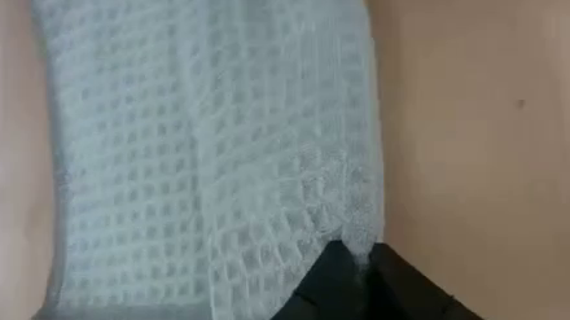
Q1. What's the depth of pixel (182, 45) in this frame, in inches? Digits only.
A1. 6.6

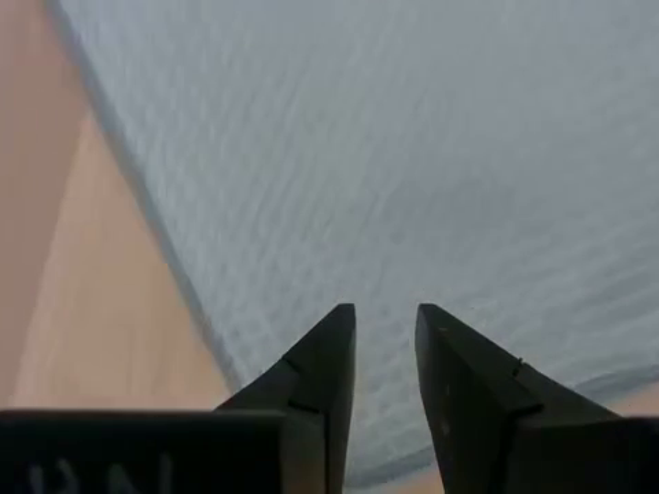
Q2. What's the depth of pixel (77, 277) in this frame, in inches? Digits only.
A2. 6.0

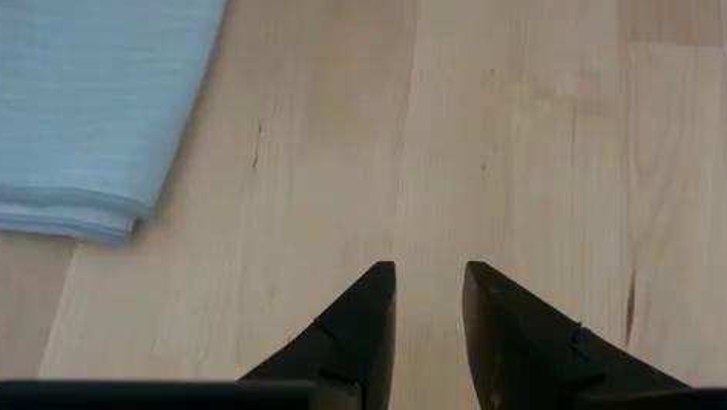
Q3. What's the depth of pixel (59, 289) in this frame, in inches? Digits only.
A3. 8.6

